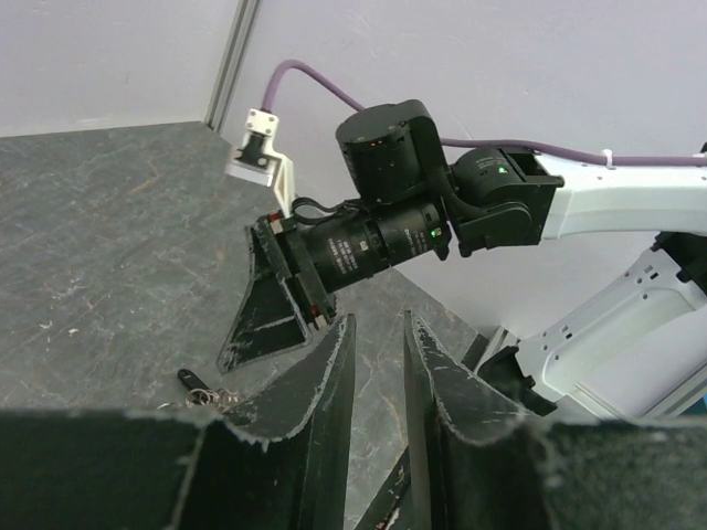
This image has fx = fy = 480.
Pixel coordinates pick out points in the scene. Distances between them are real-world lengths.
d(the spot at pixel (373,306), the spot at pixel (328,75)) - 44.3cm.
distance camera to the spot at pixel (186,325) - 58.4cm.
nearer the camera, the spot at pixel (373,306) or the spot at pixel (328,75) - The spot at pixel (373,306).
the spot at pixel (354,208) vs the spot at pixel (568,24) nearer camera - The spot at pixel (354,208).
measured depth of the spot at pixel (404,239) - 36.0cm.
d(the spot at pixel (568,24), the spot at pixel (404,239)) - 53.2cm.
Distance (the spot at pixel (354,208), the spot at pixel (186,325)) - 31.3cm.
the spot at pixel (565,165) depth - 37.0cm.
